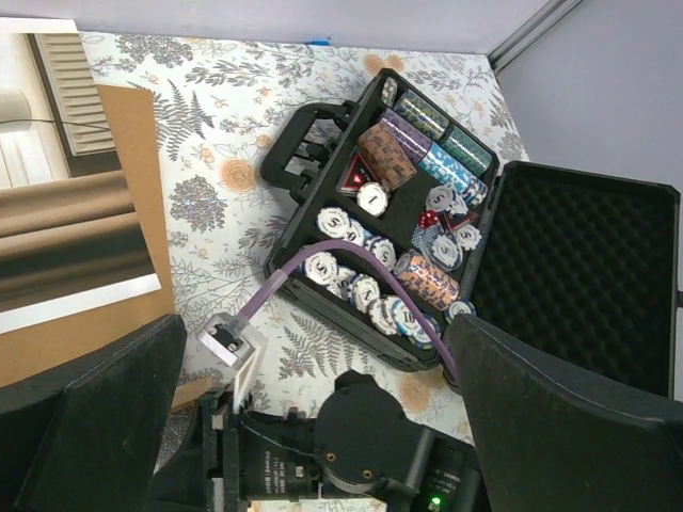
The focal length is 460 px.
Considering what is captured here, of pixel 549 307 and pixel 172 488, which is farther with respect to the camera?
pixel 549 307

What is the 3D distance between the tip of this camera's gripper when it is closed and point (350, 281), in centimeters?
32.7

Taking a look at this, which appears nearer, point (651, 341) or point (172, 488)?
point (172, 488)

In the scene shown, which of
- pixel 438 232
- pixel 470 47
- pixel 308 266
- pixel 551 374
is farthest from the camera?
pixel 470 47

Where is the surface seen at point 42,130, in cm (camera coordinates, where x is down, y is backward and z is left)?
(-11.7, -41.7, 27.9)

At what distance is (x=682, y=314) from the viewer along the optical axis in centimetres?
69.2

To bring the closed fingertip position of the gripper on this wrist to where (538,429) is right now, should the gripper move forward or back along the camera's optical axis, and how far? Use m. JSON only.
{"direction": "back", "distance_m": 0.059}

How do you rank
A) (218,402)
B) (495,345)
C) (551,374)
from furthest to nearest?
(218,402)
(495,345)
(551,374)

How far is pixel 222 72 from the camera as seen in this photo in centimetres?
53.8

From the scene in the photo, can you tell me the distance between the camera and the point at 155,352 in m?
0.120

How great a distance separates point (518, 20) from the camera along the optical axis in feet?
2.474

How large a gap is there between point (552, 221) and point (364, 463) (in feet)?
1.469

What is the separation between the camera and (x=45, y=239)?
1.284ft

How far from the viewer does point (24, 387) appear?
3.25 inches

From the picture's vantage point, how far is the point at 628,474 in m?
0.065

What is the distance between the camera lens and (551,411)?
8.6 cm

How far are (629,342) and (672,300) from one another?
0.230 feet

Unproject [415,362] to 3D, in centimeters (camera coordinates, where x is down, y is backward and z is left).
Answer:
(11.0, -47.8, -7.7)

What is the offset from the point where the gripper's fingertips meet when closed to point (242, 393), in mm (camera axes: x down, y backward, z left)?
(80, -184, 66)

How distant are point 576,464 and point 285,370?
405 millimetres

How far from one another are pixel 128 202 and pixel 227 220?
0.098 metres

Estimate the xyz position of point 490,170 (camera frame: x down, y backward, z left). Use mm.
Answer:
(-116, -628, -201)

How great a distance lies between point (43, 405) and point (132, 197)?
405 millimetres

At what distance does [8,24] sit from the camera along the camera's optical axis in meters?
0.429

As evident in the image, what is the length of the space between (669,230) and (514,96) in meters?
0.402

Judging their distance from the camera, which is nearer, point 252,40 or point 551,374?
point 551,374

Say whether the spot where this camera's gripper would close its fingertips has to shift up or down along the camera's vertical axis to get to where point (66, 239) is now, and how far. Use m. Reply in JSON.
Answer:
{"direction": "up", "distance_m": 0.035}
